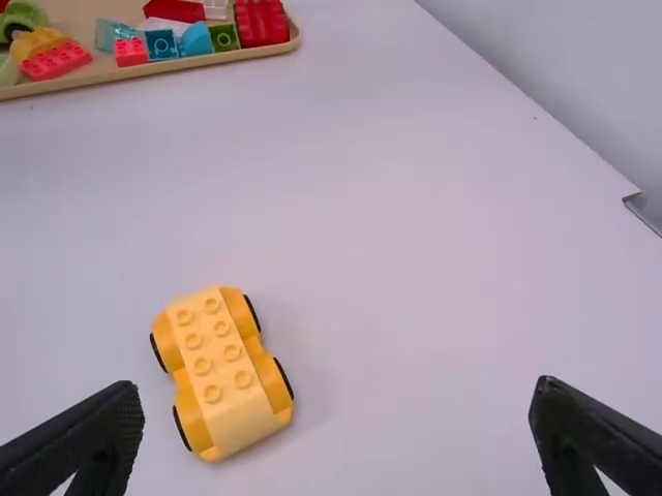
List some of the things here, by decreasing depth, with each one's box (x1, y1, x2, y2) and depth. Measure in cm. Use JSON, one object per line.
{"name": "red toy block", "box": [235, 0, 290, 49], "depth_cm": 47.2}
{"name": "blue toy block", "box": [95, 19, 139, 54], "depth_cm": 45.2}
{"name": "green toy block", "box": [208, 24, 240, 53], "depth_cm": 45.0}
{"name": "blue toy block", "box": [144, 29, 179, 62], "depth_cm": 44.1}
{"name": "blue toy block", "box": [181, 21, 214, 57], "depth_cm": 43.7}
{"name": "red toy block", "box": [21, 41, 92, 81], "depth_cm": 43.2}
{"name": "red toy block", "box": [114, 36, 149, 67], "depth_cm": 42.6}
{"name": "orange toy block", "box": [9, 27, 72, 62], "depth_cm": 42.6}
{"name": "yellow toy car", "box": [150, 286, 294, 461], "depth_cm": 20.3}

